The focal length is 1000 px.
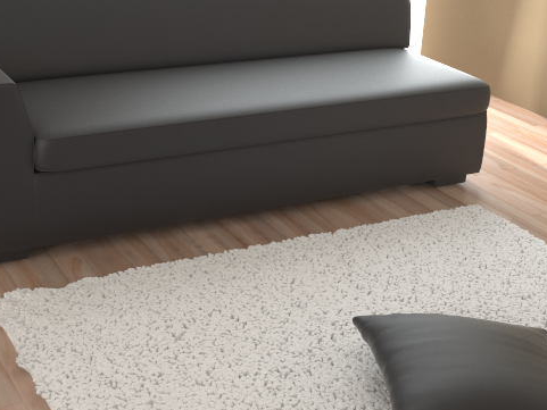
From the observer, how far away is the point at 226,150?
3.69 meters

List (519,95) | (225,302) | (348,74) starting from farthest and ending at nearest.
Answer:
(519,95), (348,74), (225,302)

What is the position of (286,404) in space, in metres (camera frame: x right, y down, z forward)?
(0.03, 0.52, 2.78)

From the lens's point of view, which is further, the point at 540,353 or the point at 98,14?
the point at 98,14

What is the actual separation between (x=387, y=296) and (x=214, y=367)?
2.37ft

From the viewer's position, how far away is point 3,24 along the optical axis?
146 inches

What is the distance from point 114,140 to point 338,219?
40.2 inches

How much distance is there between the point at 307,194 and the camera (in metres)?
3.95

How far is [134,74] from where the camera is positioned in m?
3.92

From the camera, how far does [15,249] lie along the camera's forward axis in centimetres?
339

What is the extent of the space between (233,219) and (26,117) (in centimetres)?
100

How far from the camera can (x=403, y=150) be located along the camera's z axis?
4.12 metres

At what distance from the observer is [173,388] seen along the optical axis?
2.80 meters

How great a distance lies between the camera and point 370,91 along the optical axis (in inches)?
156

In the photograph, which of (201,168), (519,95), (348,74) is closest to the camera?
(201,168)

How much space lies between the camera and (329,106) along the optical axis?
382 centimetres

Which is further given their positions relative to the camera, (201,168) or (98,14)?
(98,14)

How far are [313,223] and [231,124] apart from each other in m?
0.56

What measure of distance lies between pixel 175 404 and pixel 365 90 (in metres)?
1.69

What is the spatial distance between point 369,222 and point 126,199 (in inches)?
39.1

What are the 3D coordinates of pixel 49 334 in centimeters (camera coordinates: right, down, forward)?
(-66, 38, 298)

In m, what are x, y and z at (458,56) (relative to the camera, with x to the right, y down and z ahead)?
(1.07, -0.86, 5.86)

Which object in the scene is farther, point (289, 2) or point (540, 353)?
point (289, 2)
